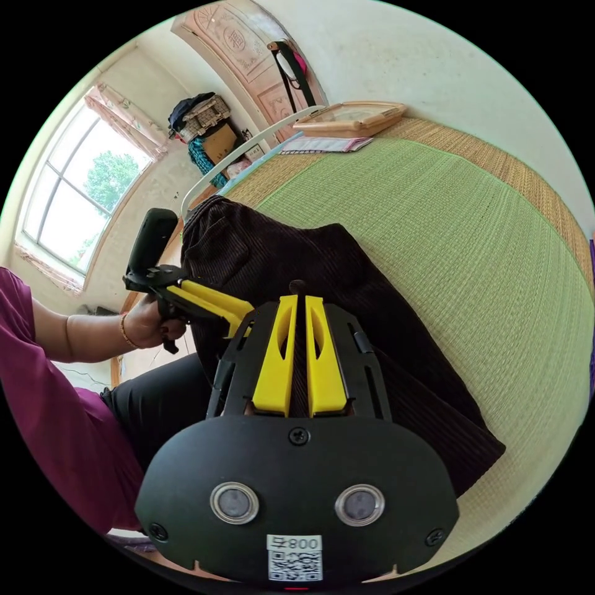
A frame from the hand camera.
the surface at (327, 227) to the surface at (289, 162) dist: 47 cm
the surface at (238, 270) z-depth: 35 cm
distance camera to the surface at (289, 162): 54 cm
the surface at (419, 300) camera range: 23 cm
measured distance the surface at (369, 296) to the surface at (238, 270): 26 cm
